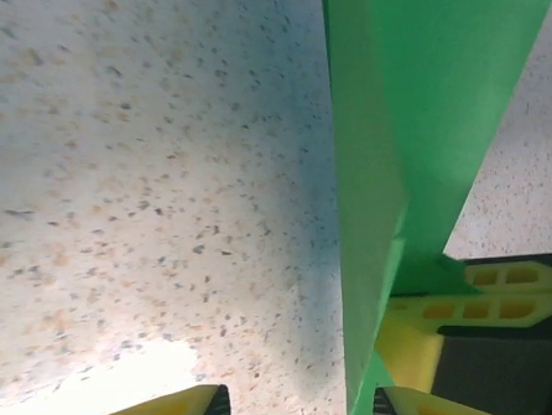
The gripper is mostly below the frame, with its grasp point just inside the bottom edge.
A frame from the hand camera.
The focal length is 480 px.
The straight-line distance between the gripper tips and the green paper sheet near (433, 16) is 9.6 centimeters.
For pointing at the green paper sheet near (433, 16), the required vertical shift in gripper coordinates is up.
